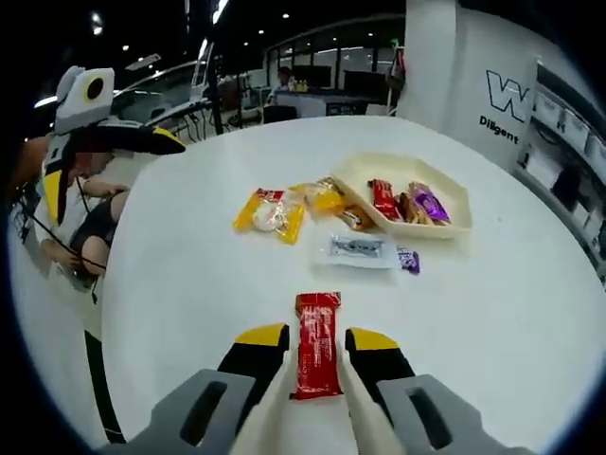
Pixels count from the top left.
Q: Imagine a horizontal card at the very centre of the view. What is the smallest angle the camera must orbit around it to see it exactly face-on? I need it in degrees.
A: 48 degrees
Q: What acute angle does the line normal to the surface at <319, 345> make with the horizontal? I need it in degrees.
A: 88 degrees
